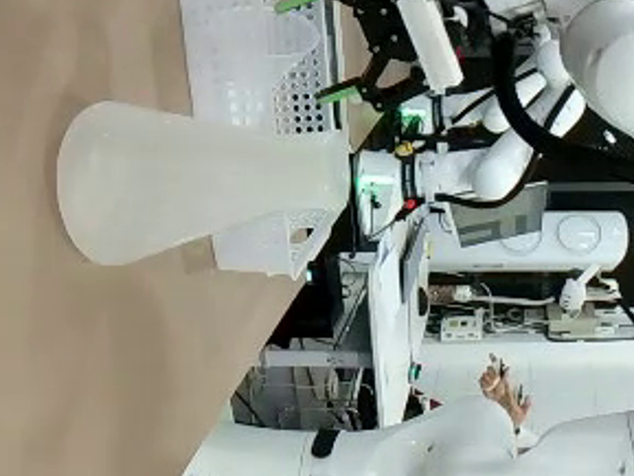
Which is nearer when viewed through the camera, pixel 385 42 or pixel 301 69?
pixel 385 42

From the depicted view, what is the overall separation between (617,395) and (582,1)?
409.3cm

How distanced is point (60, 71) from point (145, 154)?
0.259ft

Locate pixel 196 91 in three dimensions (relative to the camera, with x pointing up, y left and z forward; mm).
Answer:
(123, 103, 658)

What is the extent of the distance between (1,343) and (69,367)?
0.073m

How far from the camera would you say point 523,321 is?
4.956 metres

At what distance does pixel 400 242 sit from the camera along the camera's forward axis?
2327 millimetres

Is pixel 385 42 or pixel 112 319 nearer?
pixel 112 319

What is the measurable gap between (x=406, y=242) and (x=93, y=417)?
2033 millimetres

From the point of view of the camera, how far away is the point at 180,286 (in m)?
0.634

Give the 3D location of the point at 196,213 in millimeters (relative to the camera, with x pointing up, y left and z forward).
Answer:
(14, 71, 464)

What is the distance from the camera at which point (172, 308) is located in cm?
61.6

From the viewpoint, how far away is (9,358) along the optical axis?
40.8 centimetres

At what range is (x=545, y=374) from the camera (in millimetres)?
4542

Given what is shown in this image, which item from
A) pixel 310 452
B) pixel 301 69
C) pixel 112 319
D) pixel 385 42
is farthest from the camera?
pixel 310 452

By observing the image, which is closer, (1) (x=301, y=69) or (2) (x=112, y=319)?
(2) (x=112, y=319)

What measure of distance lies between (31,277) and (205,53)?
0.280 metres

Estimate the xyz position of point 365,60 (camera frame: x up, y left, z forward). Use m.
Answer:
(0.447, -0.114, 1.963)

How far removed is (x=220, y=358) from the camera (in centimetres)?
71.4

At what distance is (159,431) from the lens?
58.3cm

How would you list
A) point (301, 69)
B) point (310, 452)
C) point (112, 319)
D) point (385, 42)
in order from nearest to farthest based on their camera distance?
point (112, 319) < point (385, 42) < point (301, 69) < point (310, 452)

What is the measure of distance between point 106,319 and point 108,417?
65 millimetres

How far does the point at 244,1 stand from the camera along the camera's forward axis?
0.616 meters
